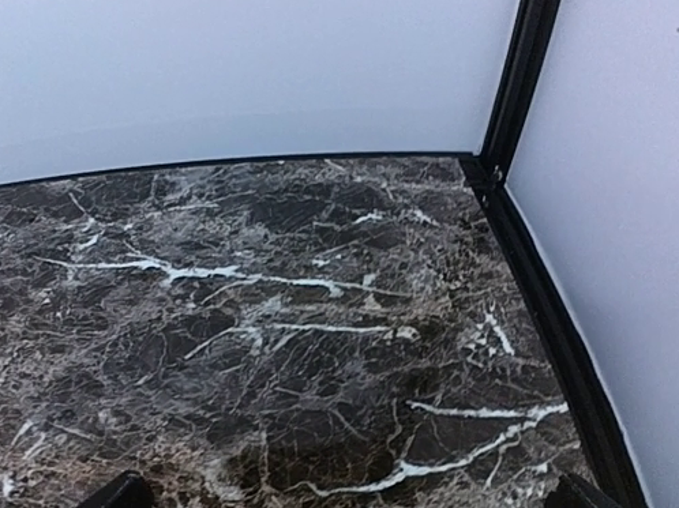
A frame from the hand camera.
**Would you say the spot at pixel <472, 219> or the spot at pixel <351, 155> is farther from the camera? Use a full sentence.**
Ranking the spot at pixel <472, 219> and the spot at pixel <351, 155> by depth, the farther comes out as the spot at pixel <351, 155>.

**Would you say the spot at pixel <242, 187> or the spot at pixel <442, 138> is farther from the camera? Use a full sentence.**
Ranking the spot at pixel <242, 187> and the spot at pixel <442, 138> by depth, the farther comes out as the spot at pixel <442, 138>.

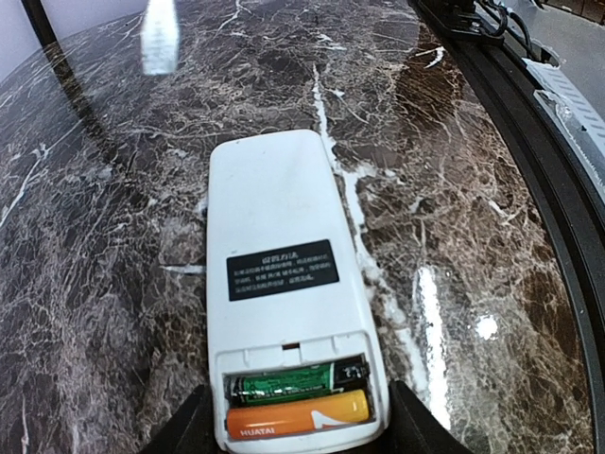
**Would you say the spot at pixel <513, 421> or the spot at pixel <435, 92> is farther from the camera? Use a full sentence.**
Ranking the spot at pixel <513, 421> and the spot at pixel <435, 92> by depth, the farther comes out as the spot at pixel <435, 92>.

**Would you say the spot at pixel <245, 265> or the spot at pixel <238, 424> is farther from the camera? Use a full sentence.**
Ranking the spot at pixel <245, 265> and the spot at pixel <238, 424> by depth, the farther comes out as the spot at pixel <245, 265>.

